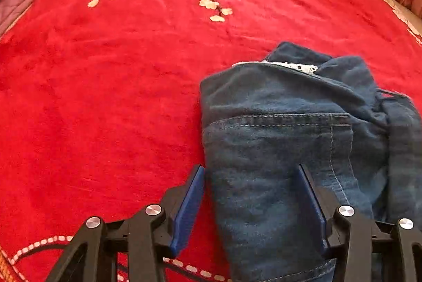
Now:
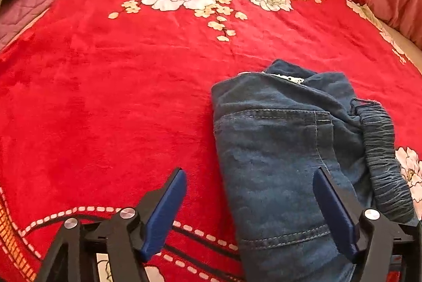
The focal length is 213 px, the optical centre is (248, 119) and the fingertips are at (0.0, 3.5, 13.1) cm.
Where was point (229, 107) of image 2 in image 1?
[219, 112]
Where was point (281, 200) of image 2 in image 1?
[284, 232]
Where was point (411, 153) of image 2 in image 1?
out of view
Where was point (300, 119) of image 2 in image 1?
[312, 125]
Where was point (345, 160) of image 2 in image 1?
[365, 172]
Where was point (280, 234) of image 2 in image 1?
[282, 274]
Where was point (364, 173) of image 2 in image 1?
[385, 186]
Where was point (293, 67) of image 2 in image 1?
[303, 50]
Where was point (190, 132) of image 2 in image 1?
[177, 142]
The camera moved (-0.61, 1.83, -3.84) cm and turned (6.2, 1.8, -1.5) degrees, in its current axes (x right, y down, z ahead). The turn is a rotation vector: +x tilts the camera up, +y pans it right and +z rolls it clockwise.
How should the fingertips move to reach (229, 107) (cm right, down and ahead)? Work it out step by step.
Same point in image 1: (219, 112)
Lens distortion: small
With the camera's turn undone = (219, 112) rotated by (-6.2, -1.8, 1.5) degrees = (212, 134)
Parallax in y = 134 - 107 = 27 px
Pixels from centre = 134 - 119 = 15 px
Depth = (focal length * move down - pixels from centre * move ahead) / parallax = (213 * 1.83 - 15 * (-3.84)) / 27 = (389.79 - (-57.6)) / 27 = 447.39 / 27 = 16.6 cm
Right of the camera = (x - centre x) * depth / focal length = (229 - 248) * 16.6 / 213 = -1.5 cm
Down from the camera = (y - centre y) * depth / focal length = (107 - 119) * 16.6 / 213 = -0.9 cm
From the fingertips = (right, down, depth) - fingertips = (-1.5, -0.9, 16.6) - (0.0, 3.5, 13.1) = (-1.5, -4.4, 3.5) cm
Would the fingertips close on that exact spot? no
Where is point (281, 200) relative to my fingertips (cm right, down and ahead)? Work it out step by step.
Same point in image 1: (284, 232)
Lens distortion: too large to triangulate
Estimated depth: about 13.1 cm
Right of the camera: about 2.1 cm
Down from the camera: about 5.3 cm
From the fingertips = (right, down, depth) - fingertips = (2.1, 5.3, 13.1) - (0.0, 3.5, 13.1) = (2.1, 1.8, 0.0) cm
Would the fingertips close on that exact spot? maybe
